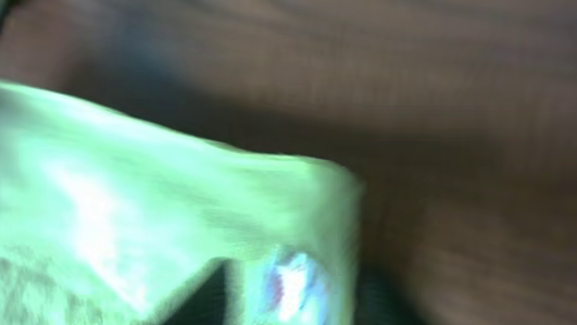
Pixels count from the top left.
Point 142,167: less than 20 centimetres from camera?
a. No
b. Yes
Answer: a
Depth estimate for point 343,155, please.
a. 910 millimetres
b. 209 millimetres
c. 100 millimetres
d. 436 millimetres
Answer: b
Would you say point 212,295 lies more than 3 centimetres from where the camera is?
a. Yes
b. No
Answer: a
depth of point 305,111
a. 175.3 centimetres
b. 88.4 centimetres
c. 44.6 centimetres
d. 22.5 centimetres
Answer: d
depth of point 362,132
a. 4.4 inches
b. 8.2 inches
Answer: b
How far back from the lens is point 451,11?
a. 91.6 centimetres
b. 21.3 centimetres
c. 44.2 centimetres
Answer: b
